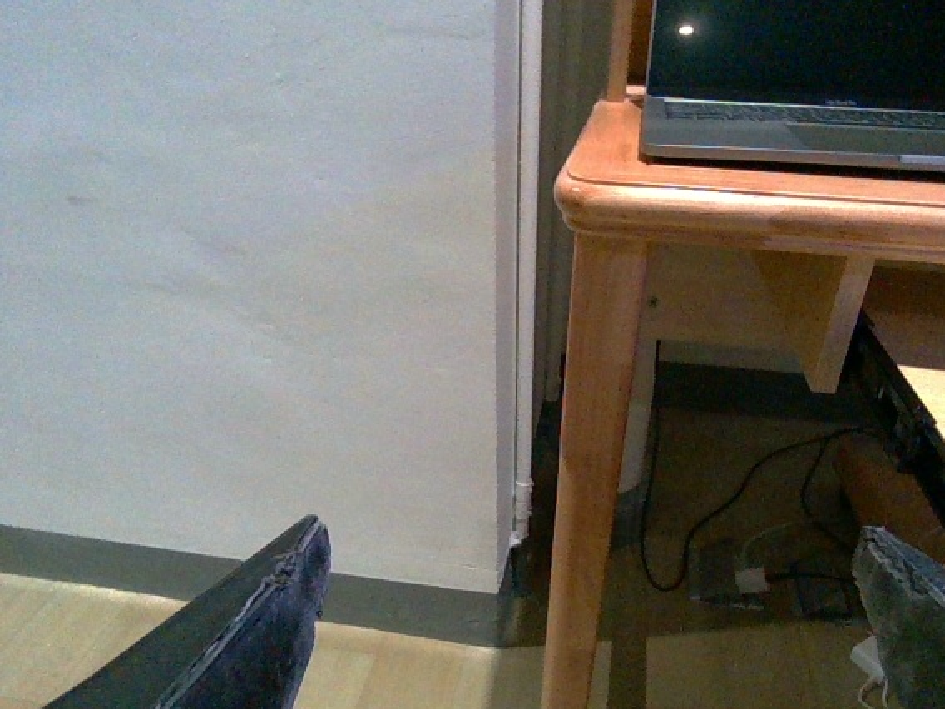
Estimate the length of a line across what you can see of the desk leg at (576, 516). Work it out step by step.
Real size: about 3.8 cm
Edge pixels: (556, 515), (612, 519)
Apparent size = sqrt((612 - 556)^2 + (519 - 515)^2) = 56 px
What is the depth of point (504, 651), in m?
1.008
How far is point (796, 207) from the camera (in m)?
0.299
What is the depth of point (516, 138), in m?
0.648
